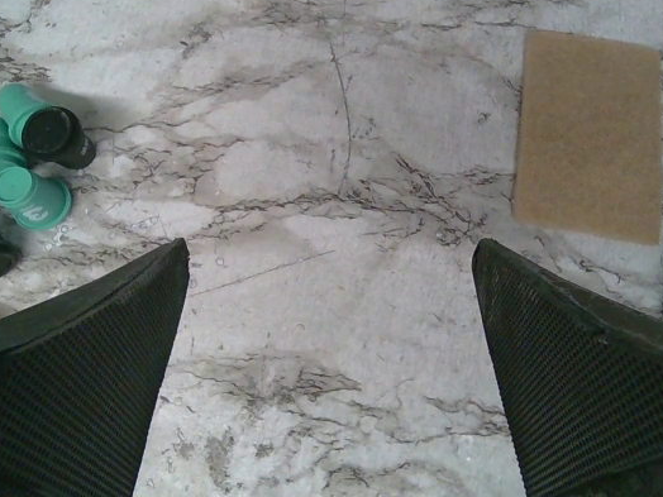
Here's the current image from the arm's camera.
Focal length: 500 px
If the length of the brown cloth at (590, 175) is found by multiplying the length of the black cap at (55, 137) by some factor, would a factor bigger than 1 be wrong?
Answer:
no
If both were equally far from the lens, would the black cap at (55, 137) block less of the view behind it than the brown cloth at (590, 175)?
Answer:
yes
